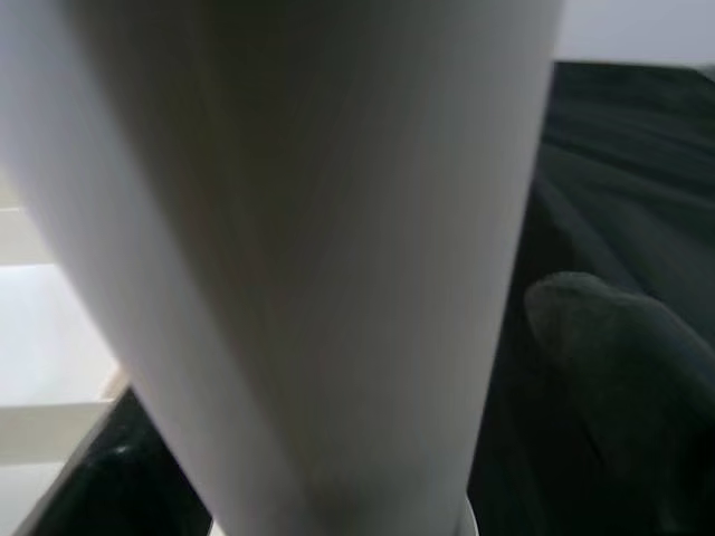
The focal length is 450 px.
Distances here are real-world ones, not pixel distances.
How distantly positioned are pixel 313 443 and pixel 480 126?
0.152 feet

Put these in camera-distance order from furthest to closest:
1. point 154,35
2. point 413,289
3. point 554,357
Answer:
1. point 554,357
2. point 413,289
3. point 154,35

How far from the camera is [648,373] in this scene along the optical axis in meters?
0.067

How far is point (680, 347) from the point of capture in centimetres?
6.3

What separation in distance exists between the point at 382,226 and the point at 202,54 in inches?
0.91

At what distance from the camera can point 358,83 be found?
38 millimetres

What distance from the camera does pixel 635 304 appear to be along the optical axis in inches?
2.96

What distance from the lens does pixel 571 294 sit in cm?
8.2

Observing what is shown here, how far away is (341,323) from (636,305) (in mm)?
52

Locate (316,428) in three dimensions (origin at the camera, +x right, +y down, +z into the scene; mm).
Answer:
(-5, 22, 61)

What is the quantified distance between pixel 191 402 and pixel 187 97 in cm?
4.2

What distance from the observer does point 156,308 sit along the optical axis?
5.1 cm

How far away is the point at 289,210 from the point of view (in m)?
0.042

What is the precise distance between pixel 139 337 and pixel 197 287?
1.5cm

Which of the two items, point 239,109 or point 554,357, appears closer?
point 239,109

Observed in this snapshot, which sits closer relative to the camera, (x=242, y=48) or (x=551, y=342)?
(x=242, y=48)

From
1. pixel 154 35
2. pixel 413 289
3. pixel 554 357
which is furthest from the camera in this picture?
pixel 554 357

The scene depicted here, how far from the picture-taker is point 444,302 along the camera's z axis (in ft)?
0.184

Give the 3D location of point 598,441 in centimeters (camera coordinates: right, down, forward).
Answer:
(4.0, 3.0, 7.5)

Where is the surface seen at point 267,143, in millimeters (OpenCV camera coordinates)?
(-8, -10, 38)

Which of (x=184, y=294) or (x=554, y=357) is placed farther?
(x=554, y=357)

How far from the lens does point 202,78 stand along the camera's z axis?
0.035 m
